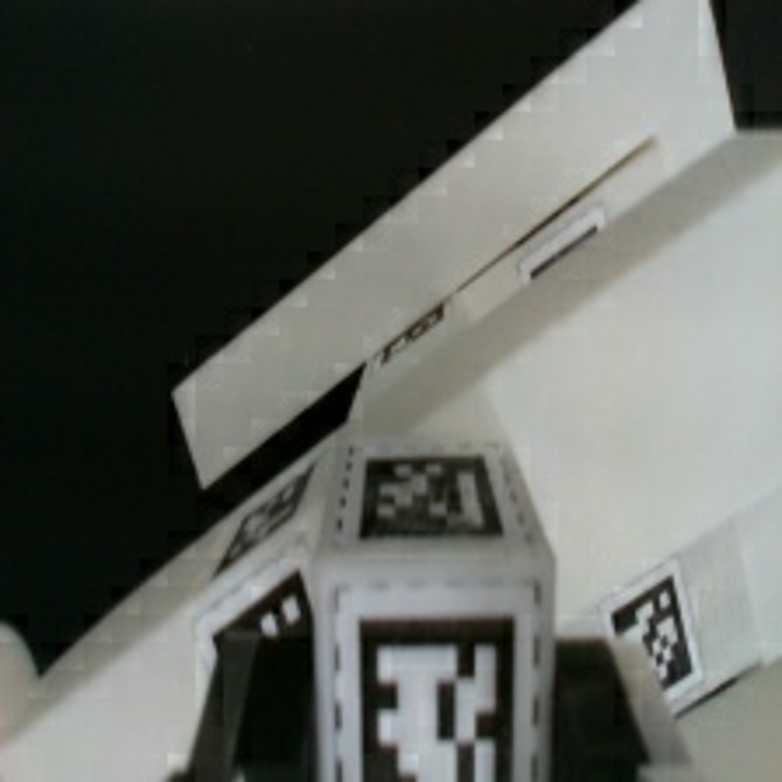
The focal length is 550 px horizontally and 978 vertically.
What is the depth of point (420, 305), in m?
0.167
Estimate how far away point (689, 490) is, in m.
0.102
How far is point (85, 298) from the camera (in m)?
0.204
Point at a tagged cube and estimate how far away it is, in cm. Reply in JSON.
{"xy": [434, 574], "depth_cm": 6.7}
